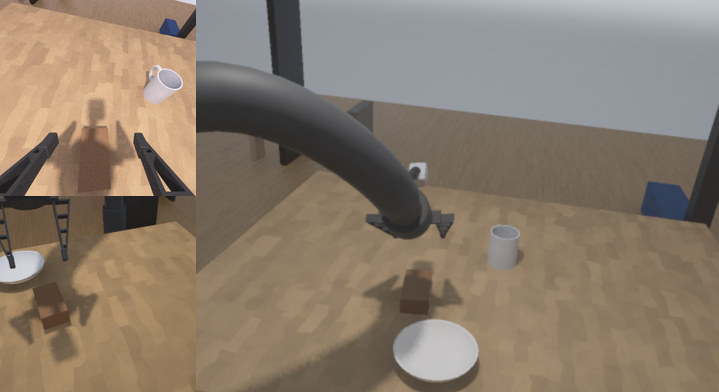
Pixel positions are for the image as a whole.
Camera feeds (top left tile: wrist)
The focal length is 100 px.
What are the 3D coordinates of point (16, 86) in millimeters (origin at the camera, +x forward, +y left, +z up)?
(289, 211, 29)

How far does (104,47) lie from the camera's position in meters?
0.387

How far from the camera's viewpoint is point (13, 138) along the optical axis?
231 millimetres

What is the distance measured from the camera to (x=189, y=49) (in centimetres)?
42.1

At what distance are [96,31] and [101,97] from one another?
319mm

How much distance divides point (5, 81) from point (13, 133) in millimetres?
148

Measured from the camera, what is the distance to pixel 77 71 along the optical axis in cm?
32.4

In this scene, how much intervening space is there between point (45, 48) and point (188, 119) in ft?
1.653

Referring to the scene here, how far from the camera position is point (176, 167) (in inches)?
8.29

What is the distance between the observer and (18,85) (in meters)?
0.291

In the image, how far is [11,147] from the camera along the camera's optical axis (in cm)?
22.3

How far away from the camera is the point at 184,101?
291 millimetres

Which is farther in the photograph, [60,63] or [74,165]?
[60,63]

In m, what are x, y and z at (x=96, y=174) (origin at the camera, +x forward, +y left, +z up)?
(0.176, 0.002, -0.134)

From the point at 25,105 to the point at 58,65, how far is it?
146 millimetres

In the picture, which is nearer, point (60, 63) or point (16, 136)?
point (16, 136)

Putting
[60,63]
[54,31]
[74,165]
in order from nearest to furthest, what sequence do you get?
[74,165], [60,63], [54,31]
